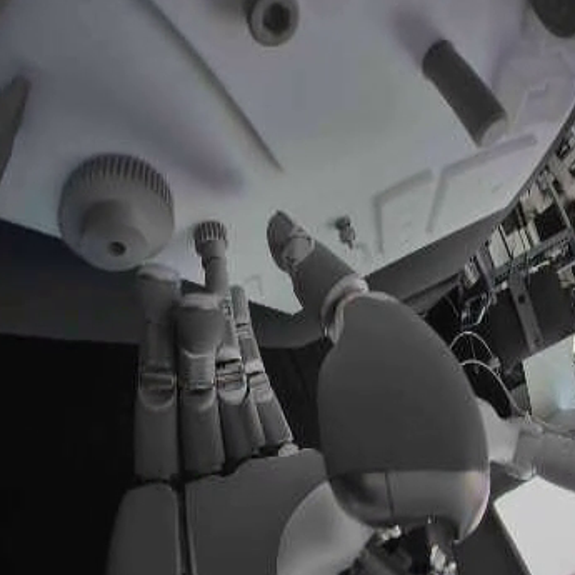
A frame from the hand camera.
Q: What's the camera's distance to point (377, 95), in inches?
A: Around 3.2 inches.
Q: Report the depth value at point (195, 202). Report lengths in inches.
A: Around 4.7 inches.
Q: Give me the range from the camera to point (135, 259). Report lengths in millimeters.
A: Around 106 millimeters.
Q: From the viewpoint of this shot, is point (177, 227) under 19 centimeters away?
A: Yes.
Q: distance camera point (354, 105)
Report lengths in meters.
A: Around 0.085 meters.
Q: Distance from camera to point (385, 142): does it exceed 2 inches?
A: Yes.
